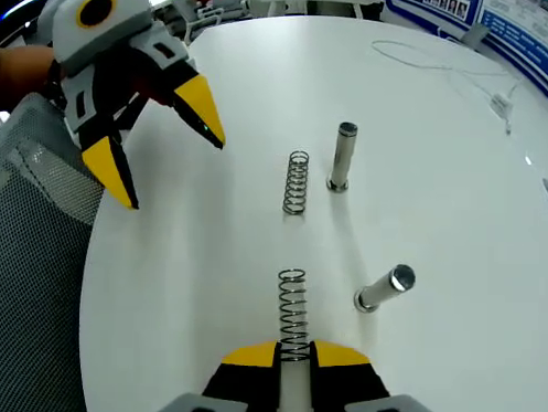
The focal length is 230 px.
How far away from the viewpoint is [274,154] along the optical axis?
201mm

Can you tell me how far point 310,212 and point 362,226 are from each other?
0.039 metres

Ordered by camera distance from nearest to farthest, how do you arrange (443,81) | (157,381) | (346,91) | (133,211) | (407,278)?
(407,278) < (157,381) < (133,211) < (346,91) < (443,81)

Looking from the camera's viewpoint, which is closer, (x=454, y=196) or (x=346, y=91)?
(x=454, y=196)

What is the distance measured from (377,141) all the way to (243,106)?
0.492 feet

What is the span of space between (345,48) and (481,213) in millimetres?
366

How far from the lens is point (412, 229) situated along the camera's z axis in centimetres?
15.1

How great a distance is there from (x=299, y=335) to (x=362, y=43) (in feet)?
1.668

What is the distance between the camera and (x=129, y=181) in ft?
0.385

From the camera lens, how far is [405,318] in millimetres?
118

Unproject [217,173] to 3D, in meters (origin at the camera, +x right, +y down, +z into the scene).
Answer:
(-0.048, -0.028, 0.195)

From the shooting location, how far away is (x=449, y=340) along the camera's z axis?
0.340ft

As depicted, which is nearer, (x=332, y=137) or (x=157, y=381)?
(x=157, y=381)

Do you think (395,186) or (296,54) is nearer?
(395,186)

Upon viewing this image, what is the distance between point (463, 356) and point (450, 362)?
0.043 feet

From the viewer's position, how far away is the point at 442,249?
0.140 metres

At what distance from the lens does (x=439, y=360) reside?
98mm

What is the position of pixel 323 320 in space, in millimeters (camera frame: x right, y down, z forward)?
(29, 69, 125)

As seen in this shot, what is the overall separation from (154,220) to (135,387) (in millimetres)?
134

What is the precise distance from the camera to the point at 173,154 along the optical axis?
8.56 inches

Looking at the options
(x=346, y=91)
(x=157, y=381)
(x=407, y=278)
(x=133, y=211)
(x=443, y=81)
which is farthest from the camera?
(x=443, y=81)

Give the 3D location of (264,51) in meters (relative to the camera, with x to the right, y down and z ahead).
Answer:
(-0.024, -0.277, 0.350)

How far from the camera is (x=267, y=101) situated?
25.0 centimetres
